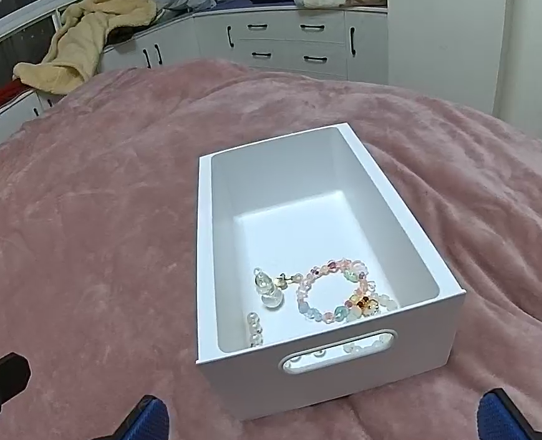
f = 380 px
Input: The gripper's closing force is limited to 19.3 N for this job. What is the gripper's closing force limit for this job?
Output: 19.3 N
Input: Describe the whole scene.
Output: An open white box with an oval handle slot stands on a plush, dusty-pink cover and holds a beaded bracelet and other small beaded pieces. Behind it are white drawers and cupboards with dark handles, and a yellowish-tan cloth is heaped at the upper left. Dark parts of what looks like the gripper show at the lower edges.
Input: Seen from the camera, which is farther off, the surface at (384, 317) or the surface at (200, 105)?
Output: The surface at (200, 105)
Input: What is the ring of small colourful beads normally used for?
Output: It is normally worn around the wrist as jewellery.
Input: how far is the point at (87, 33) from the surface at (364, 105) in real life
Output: 1.875 m
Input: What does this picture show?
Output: A white open box holding beaded jewellery sits on a soft pinkish cover, with white cabinets behind it.
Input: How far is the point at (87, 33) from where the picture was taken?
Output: 1.805 m
